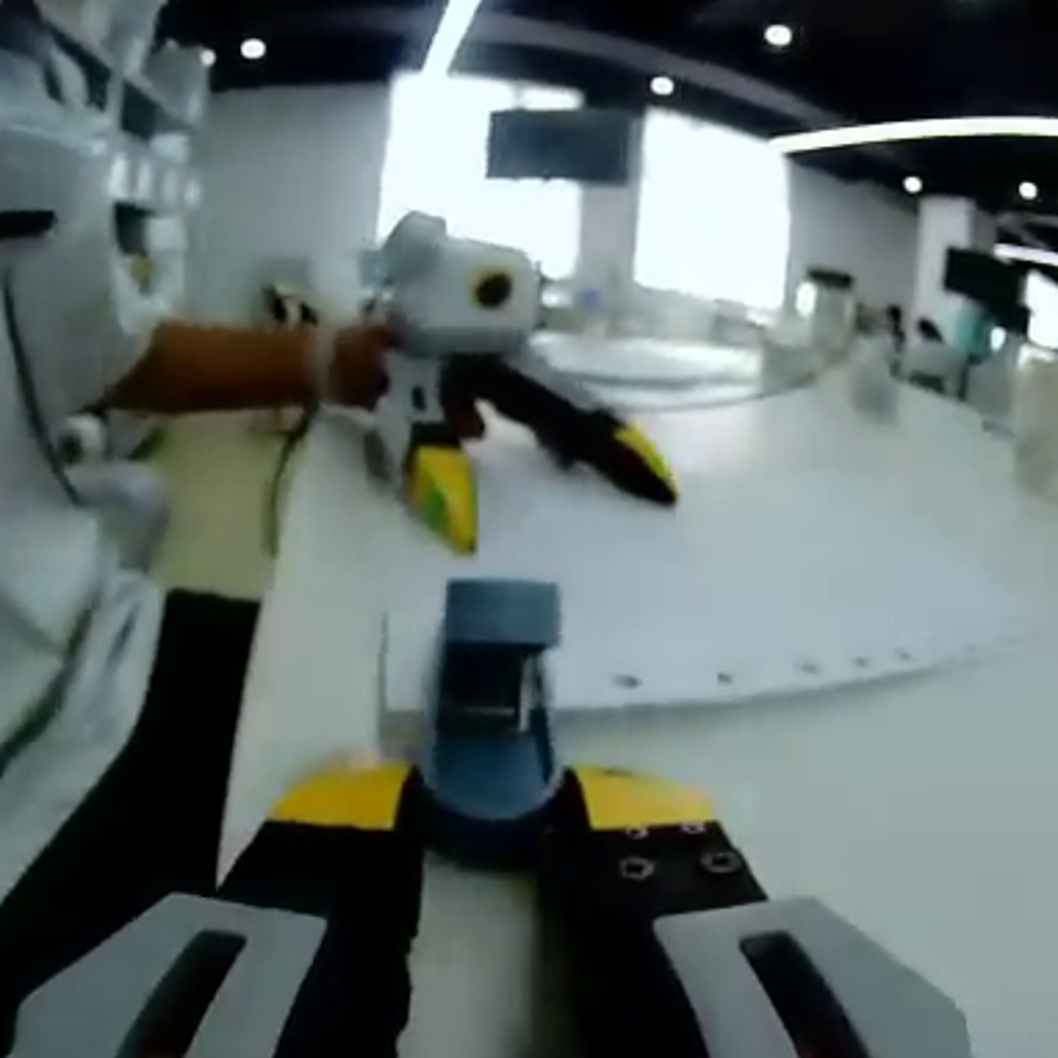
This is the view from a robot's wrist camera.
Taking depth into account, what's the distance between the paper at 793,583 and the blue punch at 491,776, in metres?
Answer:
0.172 m
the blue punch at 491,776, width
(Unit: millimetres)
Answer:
25 mm
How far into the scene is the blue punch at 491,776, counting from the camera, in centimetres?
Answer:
10.3 cm
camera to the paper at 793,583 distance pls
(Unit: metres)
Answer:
0.218 m
